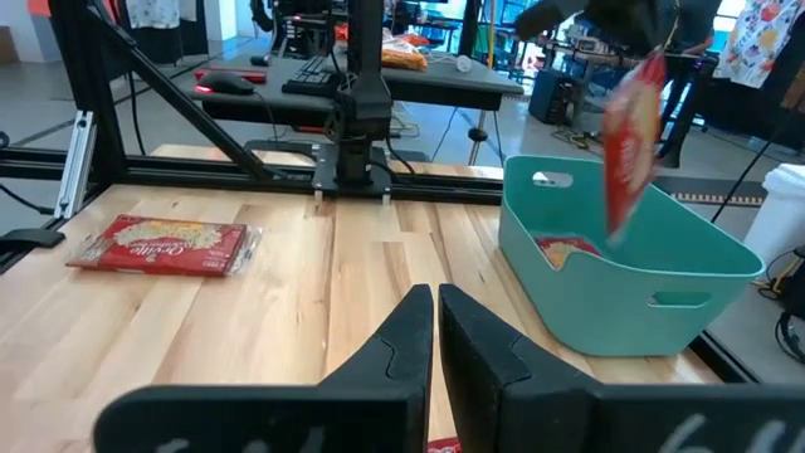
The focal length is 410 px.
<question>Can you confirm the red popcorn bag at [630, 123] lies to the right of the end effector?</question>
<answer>Yes</answer>
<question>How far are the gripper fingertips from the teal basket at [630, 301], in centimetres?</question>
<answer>Distance from the claw tips to the teal basket at [630, 301] is estimated at 32.1 centimetres.</answer>
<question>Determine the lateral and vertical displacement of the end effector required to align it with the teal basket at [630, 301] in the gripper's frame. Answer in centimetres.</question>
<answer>Aligning the claw with the teal basket at [630, 301] in the gripper's frame takes 19.4 centimetres to the right and 13.1 centimetres down.</answer>
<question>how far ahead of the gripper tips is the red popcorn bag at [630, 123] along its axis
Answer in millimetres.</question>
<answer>Along the gripper's pointing direction, the red popcorn bag at [630, 123] lies ahead of the fingertips by 246 millimetres.</answer>
